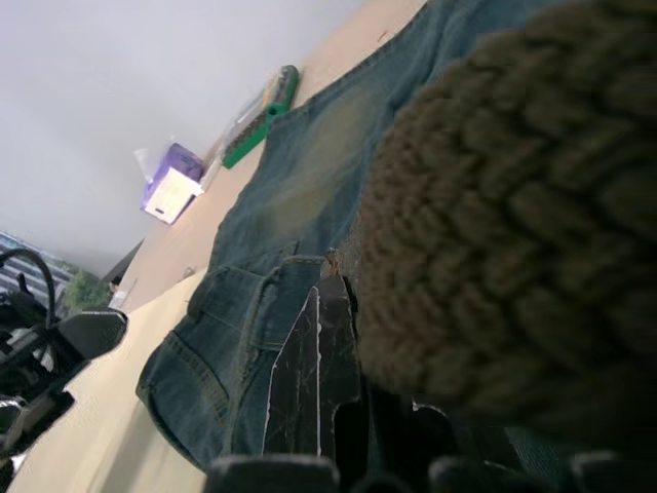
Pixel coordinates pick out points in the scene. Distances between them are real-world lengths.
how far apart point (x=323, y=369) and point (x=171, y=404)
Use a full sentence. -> distance from point (x=323, y=369) to point (x=171, y=404) is roughly 26.6 centimeters
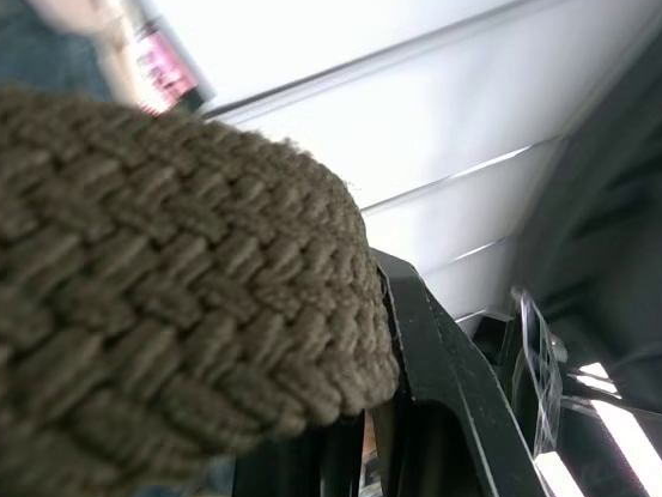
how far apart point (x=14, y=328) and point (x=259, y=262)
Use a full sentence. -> distance from point (x=14, y=328) to point (x=259, y=262) is roughly 2.6 centimeters
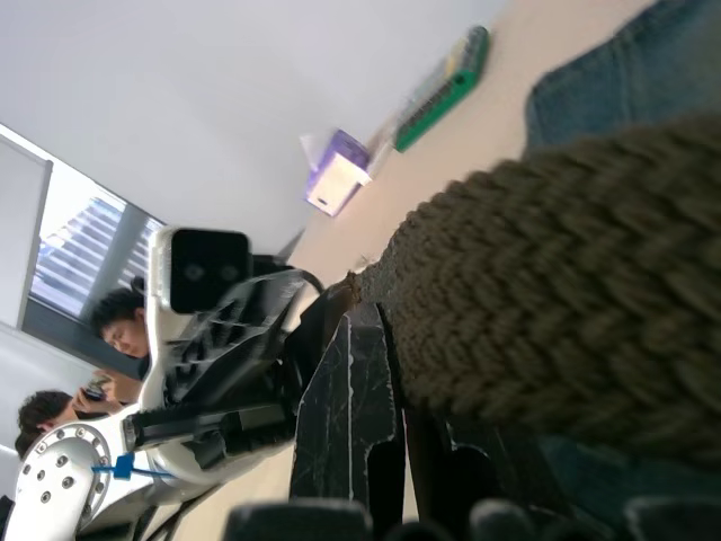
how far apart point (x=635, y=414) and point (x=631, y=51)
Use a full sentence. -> distance from point (x=635, y=414) to point (x=631, y=51) is roughly 29.5 centimeters
